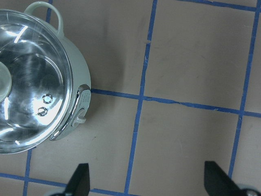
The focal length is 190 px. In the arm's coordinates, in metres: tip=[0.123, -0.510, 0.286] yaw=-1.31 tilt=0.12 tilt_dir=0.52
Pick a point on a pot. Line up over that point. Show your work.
Pot: at (83, 78)
Where the gripper would land: (140, 125)
Error right in the image ≈ -0.111 m
Error up in the image ≈ 0.103 m
Image right, in the arm's axes = (cos(yaw), sin(yaw)) = (cos(-1.31), sin(-1.31)) = (0.258, -0.966)
Image up, in the arm's axes = (-sin(yaw), cos(yaw)) = (0.966, 0.258)
Move = error right * image right + error up * image up = -0.111 * (0.258, -0.966) + 0.103 * (0.966, 0.258) = (0.071, 0.134) m
New position = tip + move = (0.123, -0.510) + (0.071, 0.134) = (0.194, -0.376) m
Length of the move = sqrt(0.071^2 + 0.134^2) = 0.152 m
Lined up already (within 0.02 m)? 0.152 >= 0.02, so no
